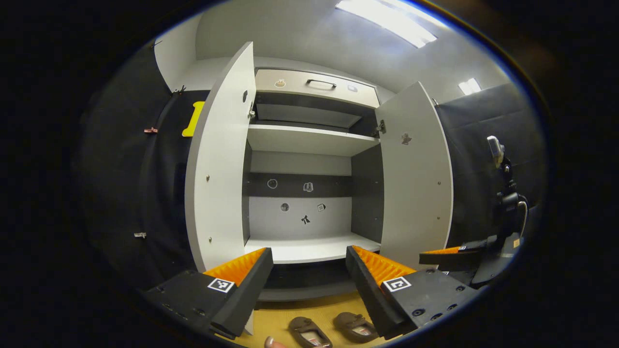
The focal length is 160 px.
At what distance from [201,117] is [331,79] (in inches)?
22.73

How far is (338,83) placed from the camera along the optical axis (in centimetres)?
52.9

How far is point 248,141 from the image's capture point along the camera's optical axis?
1.858ft

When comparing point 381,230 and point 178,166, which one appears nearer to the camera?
point 381,230

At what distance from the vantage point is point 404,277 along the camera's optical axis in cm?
6.4

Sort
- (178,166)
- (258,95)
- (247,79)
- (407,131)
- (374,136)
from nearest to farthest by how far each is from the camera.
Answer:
(247,79) < (407,131) < (258,95) < (374,136) < (178,166)

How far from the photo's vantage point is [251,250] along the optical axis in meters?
0.45

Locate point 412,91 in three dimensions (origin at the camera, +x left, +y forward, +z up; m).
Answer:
(-0.329, 0.338, 0.310)

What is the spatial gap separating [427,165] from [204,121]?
1.593ft

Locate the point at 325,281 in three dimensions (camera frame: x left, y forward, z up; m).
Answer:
(-0.064, 0.500, -0.489)

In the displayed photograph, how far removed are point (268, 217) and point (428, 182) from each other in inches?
25.06

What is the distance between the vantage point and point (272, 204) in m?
0.68

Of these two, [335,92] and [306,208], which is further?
[306,208]

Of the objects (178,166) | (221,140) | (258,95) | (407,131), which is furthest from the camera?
(178,166)

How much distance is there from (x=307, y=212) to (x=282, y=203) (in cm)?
12.7

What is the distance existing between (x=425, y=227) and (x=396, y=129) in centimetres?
36.1

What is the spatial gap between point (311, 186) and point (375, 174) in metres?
0.30

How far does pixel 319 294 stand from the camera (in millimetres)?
403

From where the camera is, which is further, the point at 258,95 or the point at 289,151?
the point at 289,151

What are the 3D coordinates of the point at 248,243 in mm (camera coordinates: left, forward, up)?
(239, 523, -295)

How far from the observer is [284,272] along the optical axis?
57.1cm

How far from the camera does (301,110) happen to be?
62.7 centimetres

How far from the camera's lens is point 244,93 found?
313 mm
